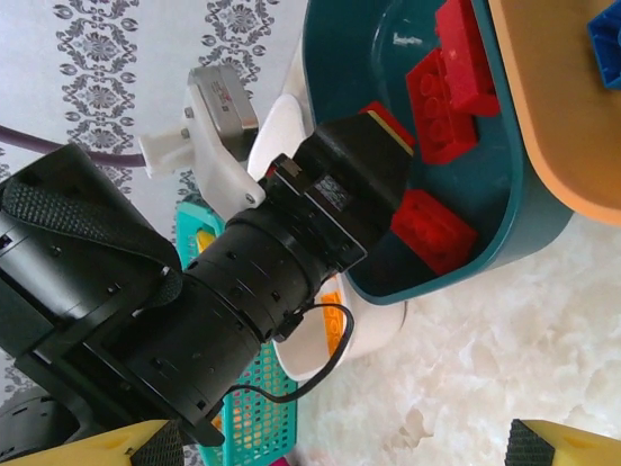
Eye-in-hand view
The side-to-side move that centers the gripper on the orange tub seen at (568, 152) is 9 centimeters right.
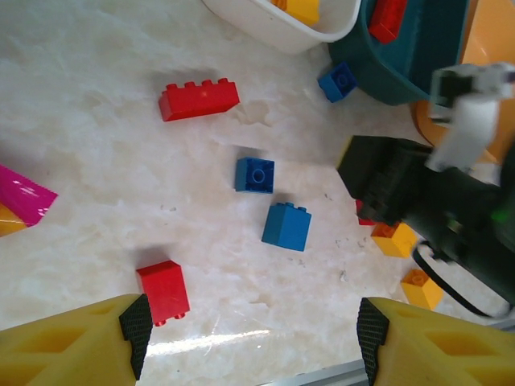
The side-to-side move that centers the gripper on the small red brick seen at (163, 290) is 7 centimeters left.
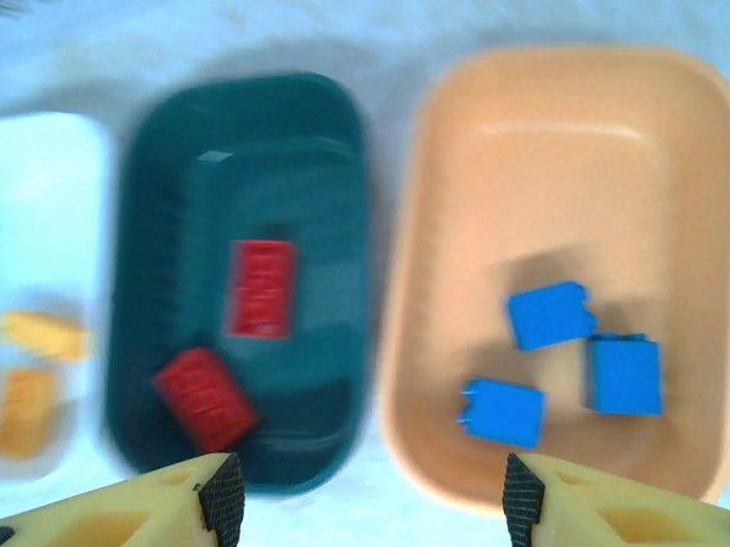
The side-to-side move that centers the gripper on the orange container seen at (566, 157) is 13 centimeters right.
